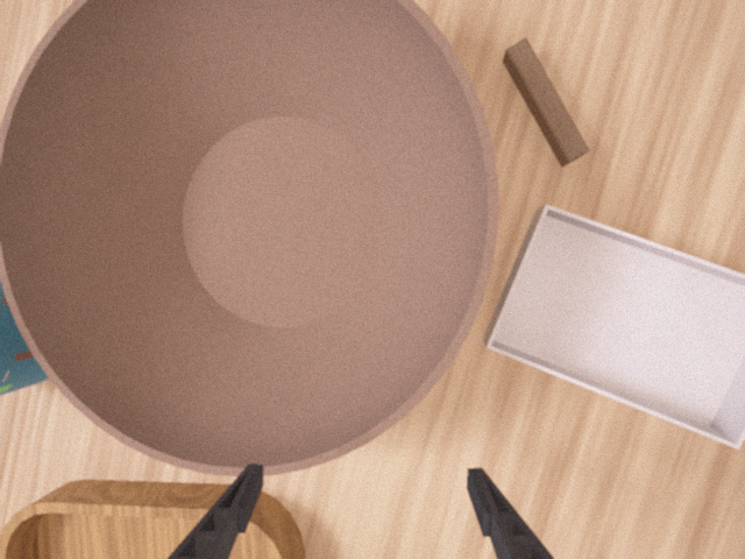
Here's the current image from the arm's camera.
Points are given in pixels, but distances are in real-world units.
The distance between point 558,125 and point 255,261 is 15.8 cm.
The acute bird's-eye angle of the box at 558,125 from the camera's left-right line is 61 degrees.
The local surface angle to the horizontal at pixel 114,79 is 57 degrees.
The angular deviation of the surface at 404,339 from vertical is 37 degrees.
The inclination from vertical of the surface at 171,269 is 47 degrees.
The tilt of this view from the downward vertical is 10 degrees.
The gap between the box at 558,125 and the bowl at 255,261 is 5.0 cm.
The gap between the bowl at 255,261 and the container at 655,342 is 3.2 cm.
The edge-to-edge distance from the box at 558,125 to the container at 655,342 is 2.2 cm.
